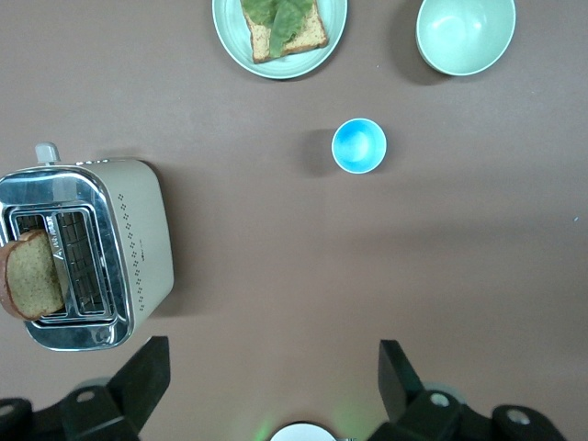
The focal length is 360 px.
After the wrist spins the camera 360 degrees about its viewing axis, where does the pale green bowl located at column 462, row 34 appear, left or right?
Right
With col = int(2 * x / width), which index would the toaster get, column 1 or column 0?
Column 0
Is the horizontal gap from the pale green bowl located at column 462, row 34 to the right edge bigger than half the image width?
No
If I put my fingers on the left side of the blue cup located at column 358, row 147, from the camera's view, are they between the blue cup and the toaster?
Yes
